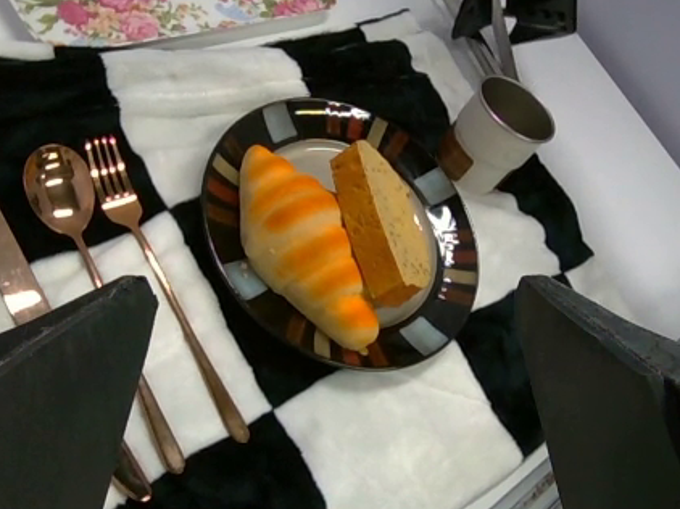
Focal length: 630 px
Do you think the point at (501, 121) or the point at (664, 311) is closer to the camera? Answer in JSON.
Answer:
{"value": "point at (501, 121)"}
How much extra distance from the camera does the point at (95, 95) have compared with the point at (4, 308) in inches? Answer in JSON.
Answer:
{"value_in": 3.3}
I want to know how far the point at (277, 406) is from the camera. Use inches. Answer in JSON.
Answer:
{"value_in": 15.6}
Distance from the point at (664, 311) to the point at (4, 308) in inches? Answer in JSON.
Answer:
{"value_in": 22.9}
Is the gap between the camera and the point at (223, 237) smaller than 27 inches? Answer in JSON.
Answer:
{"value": true}
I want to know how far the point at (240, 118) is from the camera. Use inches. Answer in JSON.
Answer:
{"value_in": 18.8}
